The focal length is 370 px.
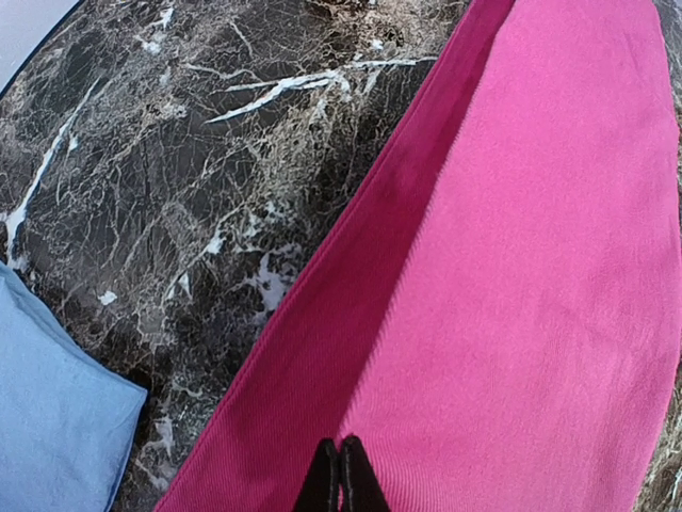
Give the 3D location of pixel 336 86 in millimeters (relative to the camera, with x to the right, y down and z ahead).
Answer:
(2, -96, 192)

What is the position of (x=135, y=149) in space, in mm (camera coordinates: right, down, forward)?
(-106, -58, 172)

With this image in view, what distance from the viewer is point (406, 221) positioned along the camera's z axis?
0.538ft

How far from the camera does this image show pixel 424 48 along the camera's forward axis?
0.673ft

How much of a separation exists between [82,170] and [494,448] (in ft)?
0.848

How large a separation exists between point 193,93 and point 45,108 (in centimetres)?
10.6

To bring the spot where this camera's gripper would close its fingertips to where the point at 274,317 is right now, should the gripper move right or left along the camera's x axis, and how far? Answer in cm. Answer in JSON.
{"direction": "left", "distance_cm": 2.8}

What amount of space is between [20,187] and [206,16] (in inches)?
6.22

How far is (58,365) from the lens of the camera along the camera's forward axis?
0.376 ft

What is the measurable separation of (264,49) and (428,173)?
0.122 metres

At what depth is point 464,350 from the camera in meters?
0.155

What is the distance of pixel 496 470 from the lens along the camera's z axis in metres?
0.143

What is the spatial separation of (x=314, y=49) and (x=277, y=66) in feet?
0.086

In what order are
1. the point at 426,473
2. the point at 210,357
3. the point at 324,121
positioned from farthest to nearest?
the point at 324,121 → the point at 210,357 → the point at 426,473

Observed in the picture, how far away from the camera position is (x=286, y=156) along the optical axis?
0.593 feet

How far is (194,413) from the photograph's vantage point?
0.154 metres

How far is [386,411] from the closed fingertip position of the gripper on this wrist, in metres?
0.057

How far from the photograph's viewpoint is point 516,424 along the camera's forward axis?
151 mm

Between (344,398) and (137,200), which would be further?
(137,200)

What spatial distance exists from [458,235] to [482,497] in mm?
129

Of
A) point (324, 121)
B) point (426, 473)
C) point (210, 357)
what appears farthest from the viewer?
point (324, 121)

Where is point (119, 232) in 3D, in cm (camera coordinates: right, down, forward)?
(-10.8, -1.3, 16.4)

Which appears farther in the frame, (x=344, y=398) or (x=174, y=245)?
(x=174, y=245)

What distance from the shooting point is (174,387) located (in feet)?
0.508

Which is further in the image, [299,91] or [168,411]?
[299,91]

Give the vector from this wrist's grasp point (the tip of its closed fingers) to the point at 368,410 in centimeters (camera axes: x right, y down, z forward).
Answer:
(1.3, 1.0, 5.1)

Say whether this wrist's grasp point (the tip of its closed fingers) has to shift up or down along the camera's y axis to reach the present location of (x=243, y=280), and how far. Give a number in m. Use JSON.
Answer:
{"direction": "up", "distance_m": 0.043}
